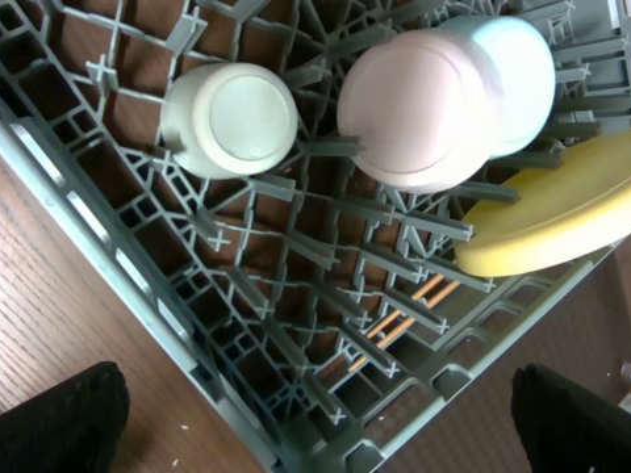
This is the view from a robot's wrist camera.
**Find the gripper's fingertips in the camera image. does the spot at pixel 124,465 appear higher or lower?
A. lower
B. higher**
A

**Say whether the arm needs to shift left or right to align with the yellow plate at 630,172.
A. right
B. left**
A

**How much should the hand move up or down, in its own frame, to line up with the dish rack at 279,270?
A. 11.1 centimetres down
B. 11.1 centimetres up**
A

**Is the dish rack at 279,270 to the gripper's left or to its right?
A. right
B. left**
B

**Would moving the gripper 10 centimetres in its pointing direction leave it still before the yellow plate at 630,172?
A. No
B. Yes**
B

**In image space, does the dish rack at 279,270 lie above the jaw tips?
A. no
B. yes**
B

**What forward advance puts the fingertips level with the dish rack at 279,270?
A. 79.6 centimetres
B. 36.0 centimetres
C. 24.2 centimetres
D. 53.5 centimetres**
C

